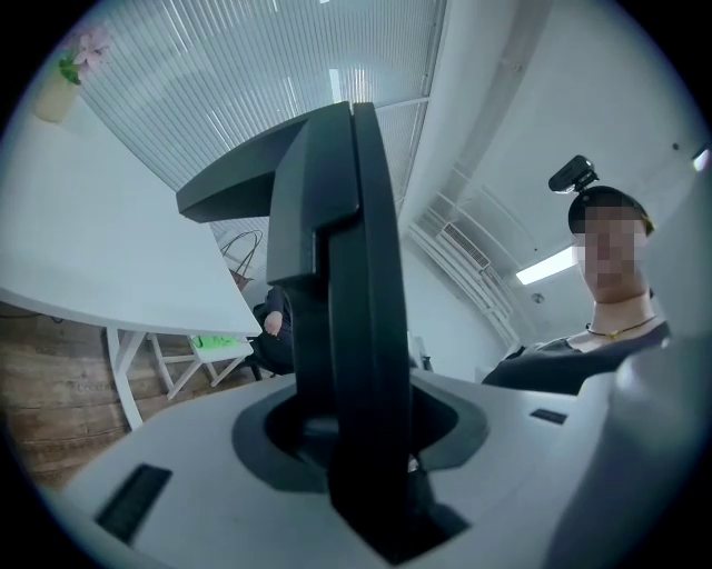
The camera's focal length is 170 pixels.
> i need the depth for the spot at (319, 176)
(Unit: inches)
Approximately 2.9 inches
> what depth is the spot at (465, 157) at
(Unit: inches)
Approximately 70.9 inches
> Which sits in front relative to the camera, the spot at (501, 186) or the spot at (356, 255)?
The spot at (356, 255)
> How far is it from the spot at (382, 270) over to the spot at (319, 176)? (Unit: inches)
Approximately 2.2 inches
